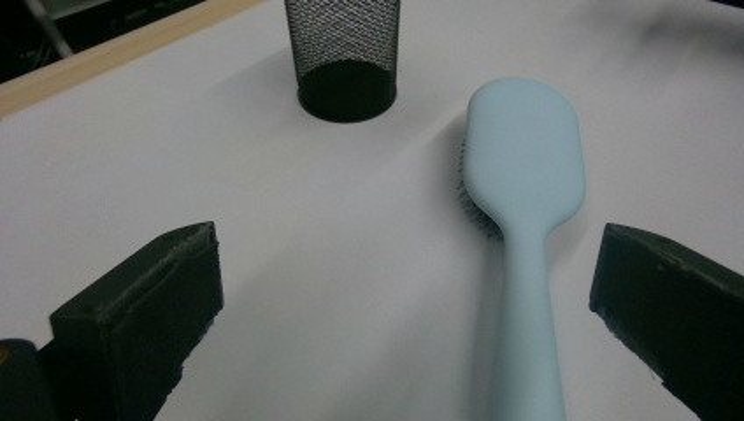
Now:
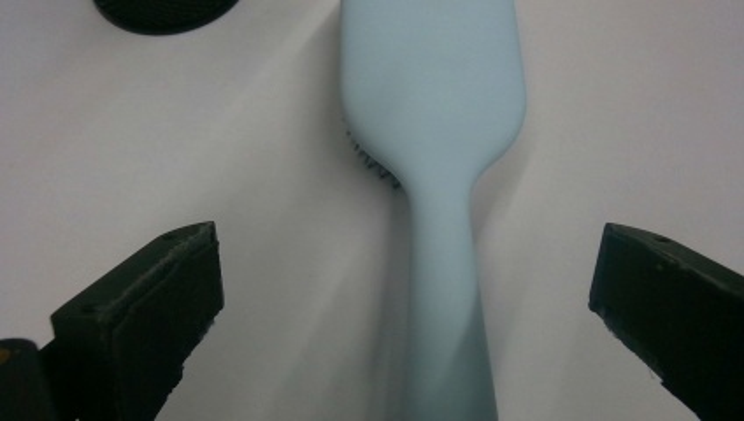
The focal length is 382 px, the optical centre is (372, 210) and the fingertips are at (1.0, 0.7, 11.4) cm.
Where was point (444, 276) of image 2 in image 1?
[528, 289]
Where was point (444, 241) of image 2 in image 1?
[529, 266]
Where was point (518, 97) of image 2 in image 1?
[581, 182]
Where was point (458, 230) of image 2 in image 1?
[538, 260]
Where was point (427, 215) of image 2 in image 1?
[518, 248]
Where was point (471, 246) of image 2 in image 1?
[545, 274]
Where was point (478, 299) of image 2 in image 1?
[550, 310]
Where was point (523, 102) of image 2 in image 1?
[585, 186]
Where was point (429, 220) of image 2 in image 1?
[519, 251]
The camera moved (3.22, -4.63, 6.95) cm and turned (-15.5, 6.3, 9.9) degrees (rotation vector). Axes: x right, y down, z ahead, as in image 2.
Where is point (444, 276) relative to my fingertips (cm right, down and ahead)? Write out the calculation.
Same point in image 1: (528, 289)
Lens distortion: small
Without the rotation = (528, 289) rotated by (15.5, -6.3, -9.9) degrees = (482, 161)
Shift in y = 161 − 276 = -115 px
Pixels from centre = 161 − 210 = -49 px
Depth = (focal length × move down − pixels from centre × move ahead) / shift = (382 × (-4.63) − (-49) × 6.95) / (-115) = (-1768.66 − (-340.55)) / (-115) = -1428.11 / (-115) = 12.4 cm
Right of the camera = (x − centre x) × depth / focal length = (444 − 372) × 12.4 / 382 = 2.3 cm
Down from the camera = (y − centre y) × depth / focal length = (276 − 210) × 12.4 / 382 = 2.1 cm
Offset = (right, down, depth) − fingertips = (2.3, 2.1, 12.4) − (1.0, 0.7, 11.4) = (1.3, 1.4, 1.0) cm
Between the fingers? maybe
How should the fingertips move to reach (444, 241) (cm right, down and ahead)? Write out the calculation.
Same point in image 1: (529, 266)
Lens distortion: small
Without the rotation = (529, 266) rotated by (15.5, -6.3, -9.9) degrees = (481, 139)
Shift in y = 139 − 241 = -102 px
Pixels from centre = 139 − 210 = -71 px
Depth = (focal length × move down − pixels from centre × move ahead) / shift = (382 × (-4.63) − (-71) × 6.95) / (-102) = (-1768.66 − (-493.45)) / (-102) = -1275.21 / (-102) = 12.5 cm
Right of the camera = (x − centre x) × depth / focal length = (444 − 372) × 12.5 / 382 = 2.4 cm
Down from the camera = (y − centre y) × depth / focal length = (241 − 210) × 12.5 / 382 = 1.0 cm
Offset = (right, down, depth) − fingertips = (2.4, 1.0, 12.5) − (1.0, 0.7, 11.4) = (1.4, 0.3, 1.1) cm
Between the fingers? maybe
